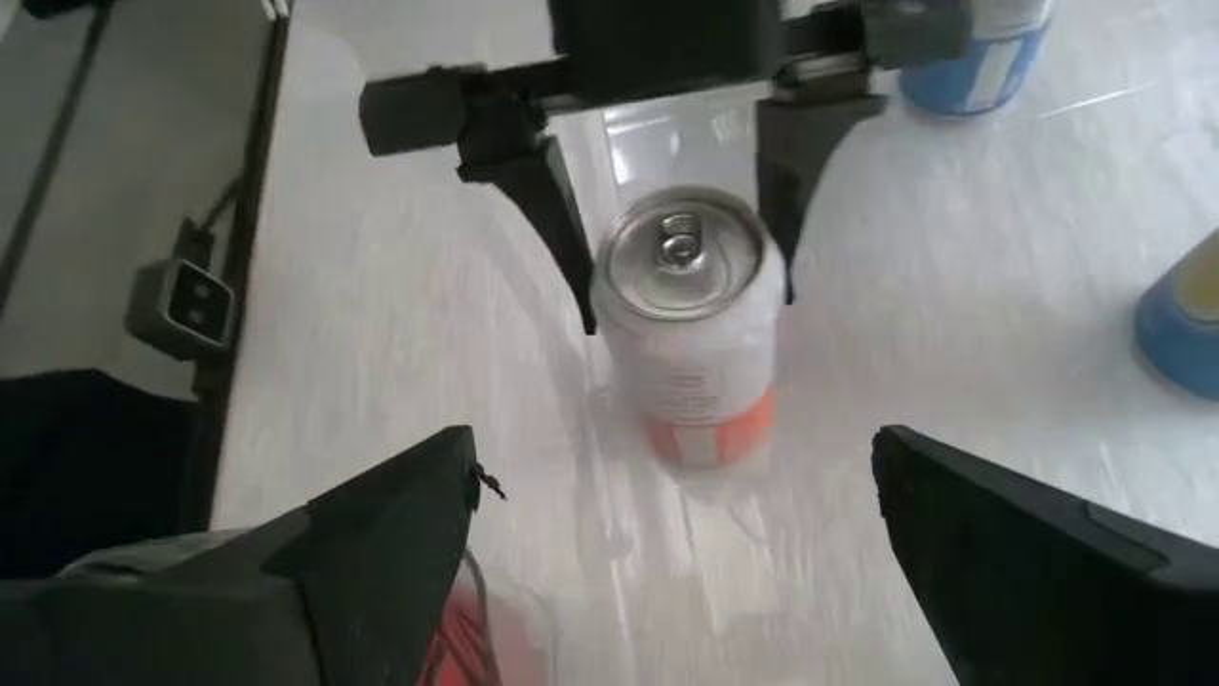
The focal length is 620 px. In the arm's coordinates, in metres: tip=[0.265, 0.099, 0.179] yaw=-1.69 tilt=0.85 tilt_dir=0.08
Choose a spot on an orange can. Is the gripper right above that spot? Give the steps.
Orange can: pixel (690, 326)
Spot straight below the gripper: (733, 580)
Error right in the picture ≈ -0.003 m
Error up in the picture ≈ 0.063 m
Picture right, in the arm's axes = (cos(yaw), sin(yaw)) = (cos(-1.69), sin(-1.69)) = (-0.119, -0.993)
Picture up, in the arm's axes = (-sin(yaw), cos(yaw)) = (0.993, -0.119)
Move = error right × picture right + error up × picture up = -0.003 × (-0.119, -0.993) + 0.063 × (0.993, -0.119) = (0.063, -0.005) m
New position = tip + move = (0.265, 0.099) + (0.063, -0.005) = (0.328, 0.094) m
Distance to move = √(0.063² + (-0.005)²) = 0.063 m
Lined up (within 0.02 m)? 0.063 ≥ 0.02, so no
